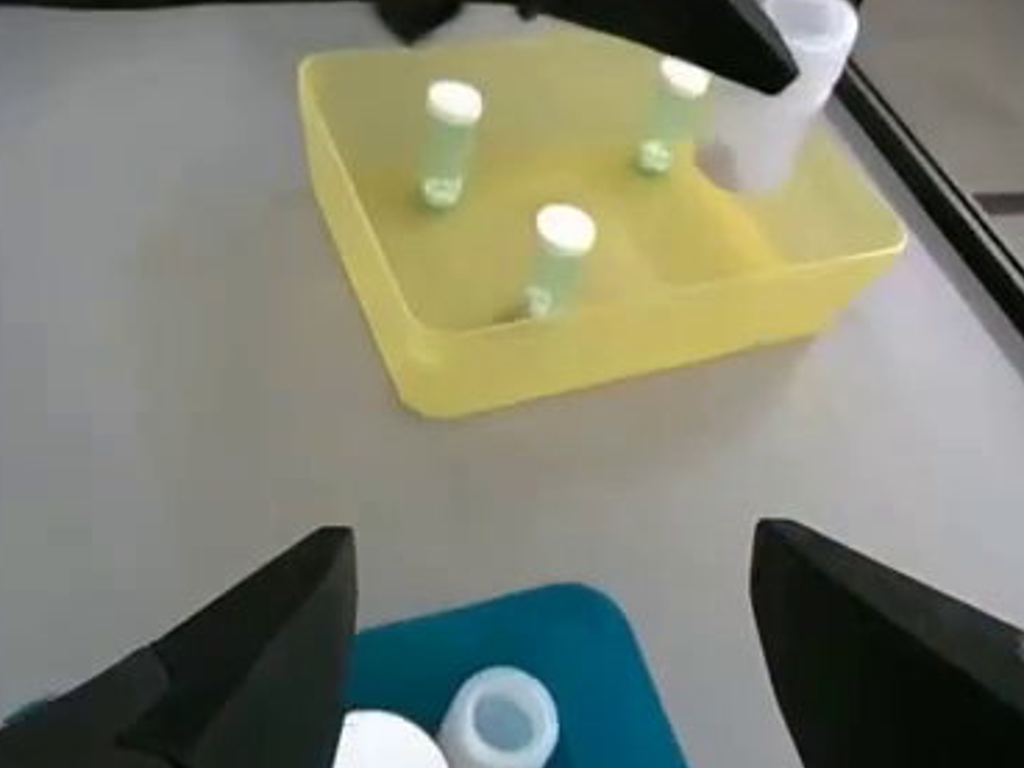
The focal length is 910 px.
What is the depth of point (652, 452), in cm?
40.4
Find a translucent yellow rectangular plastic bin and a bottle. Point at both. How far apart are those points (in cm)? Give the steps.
Translucent yellow rectangular plastic bin: at (800, 237), depth ≈ 47.1 cm
Bottle: at (452, 98), depth ≈ 43.4 cm
Difference across the image ≈ 18.9 cm
Depth difference = 47.1 − 43.4 = 3.7 cm
Straight-line distance = √(difference across the image² + depth difference²) = √(18.9² + 3.7²) = 19.3 cm
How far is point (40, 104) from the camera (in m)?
0.474
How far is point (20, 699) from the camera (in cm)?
29.9
